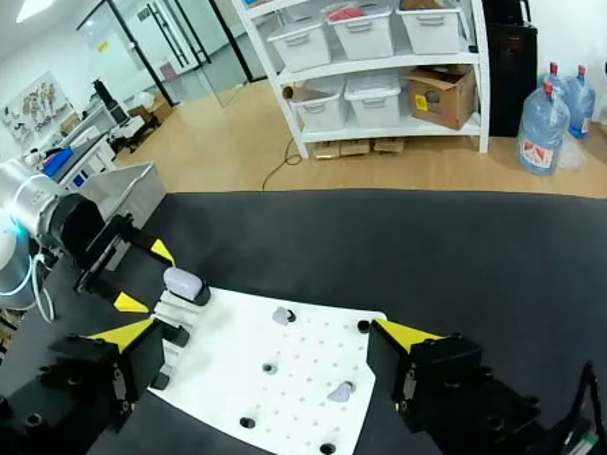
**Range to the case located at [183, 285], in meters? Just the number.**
0.30

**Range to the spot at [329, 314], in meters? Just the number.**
0.28

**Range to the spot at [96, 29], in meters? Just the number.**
2.81

